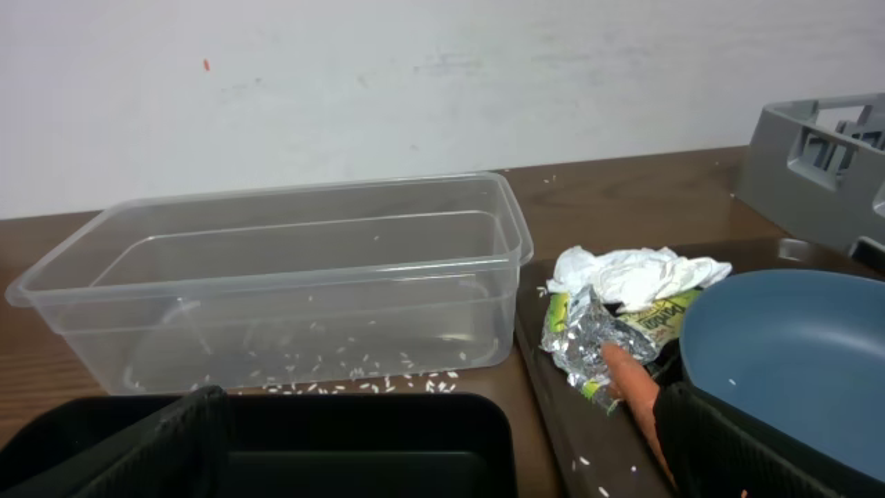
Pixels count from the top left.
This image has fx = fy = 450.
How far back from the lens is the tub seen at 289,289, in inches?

about 10.4 in

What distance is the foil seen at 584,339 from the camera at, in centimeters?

about 30.6 cm

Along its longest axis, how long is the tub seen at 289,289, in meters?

about 0.298 m

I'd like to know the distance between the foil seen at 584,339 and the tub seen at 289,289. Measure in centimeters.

about 19.5 cm

